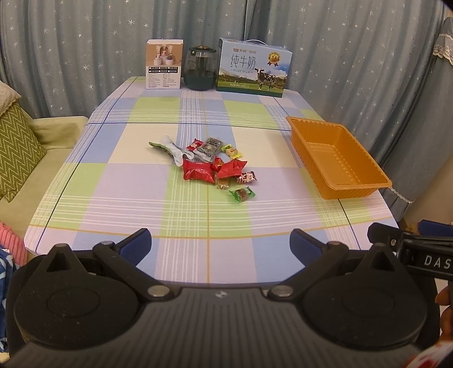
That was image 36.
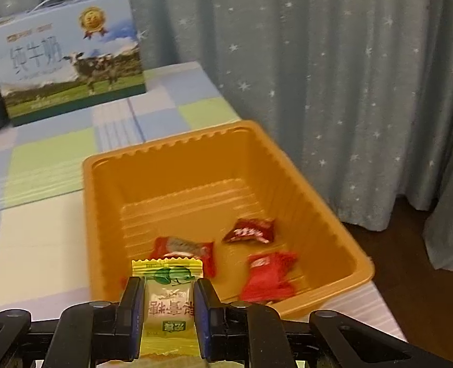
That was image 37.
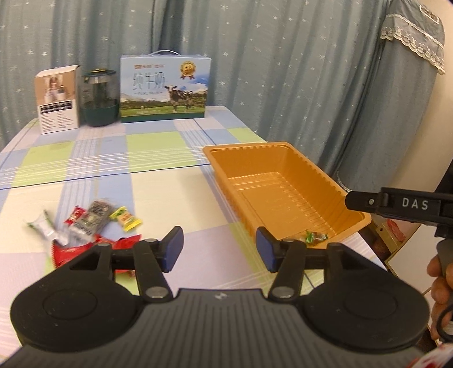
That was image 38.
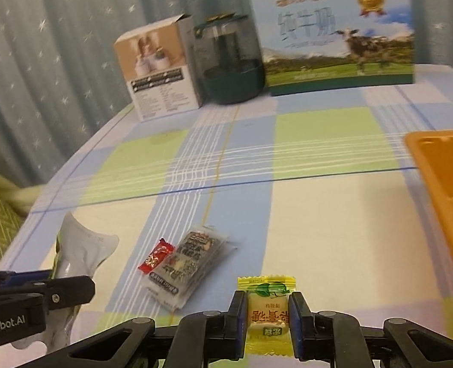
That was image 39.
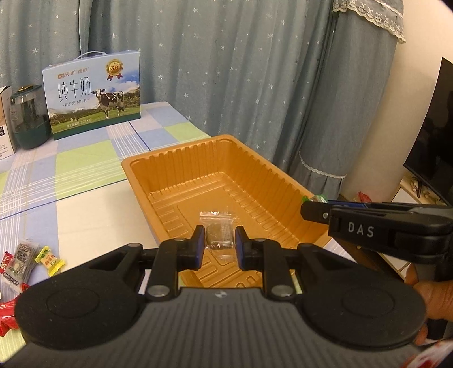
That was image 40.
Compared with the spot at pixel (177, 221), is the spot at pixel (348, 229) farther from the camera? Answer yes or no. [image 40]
No
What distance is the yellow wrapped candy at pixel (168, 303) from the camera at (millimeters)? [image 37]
130
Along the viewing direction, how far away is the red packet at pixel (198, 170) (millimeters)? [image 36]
399
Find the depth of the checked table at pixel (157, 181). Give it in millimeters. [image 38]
403
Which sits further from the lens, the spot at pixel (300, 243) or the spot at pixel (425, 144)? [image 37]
spot at pixel (425, 144)
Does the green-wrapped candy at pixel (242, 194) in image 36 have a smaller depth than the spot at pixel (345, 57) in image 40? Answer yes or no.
Yes
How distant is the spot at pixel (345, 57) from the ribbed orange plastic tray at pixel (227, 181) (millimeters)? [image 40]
979
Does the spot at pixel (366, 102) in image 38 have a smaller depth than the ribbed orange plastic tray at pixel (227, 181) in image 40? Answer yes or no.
No
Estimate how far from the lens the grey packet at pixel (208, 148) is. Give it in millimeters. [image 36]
459
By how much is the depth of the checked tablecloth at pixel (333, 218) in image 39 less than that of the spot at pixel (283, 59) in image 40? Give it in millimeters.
652
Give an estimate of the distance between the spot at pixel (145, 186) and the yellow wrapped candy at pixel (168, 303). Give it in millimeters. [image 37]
341
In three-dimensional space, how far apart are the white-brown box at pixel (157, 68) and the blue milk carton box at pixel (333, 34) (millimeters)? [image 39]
325
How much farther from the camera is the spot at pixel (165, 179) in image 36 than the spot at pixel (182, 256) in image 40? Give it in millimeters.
313
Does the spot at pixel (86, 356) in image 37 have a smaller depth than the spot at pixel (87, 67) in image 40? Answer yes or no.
Yes
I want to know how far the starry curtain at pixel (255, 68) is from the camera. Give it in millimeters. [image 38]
845
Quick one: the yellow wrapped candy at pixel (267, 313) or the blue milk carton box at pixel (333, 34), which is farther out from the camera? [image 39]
blue milk carton box
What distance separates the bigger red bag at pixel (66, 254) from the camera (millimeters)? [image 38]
208
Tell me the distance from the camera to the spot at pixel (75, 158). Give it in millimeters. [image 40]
392
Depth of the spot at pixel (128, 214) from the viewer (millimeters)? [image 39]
393
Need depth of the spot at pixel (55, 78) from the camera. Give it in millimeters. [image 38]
399
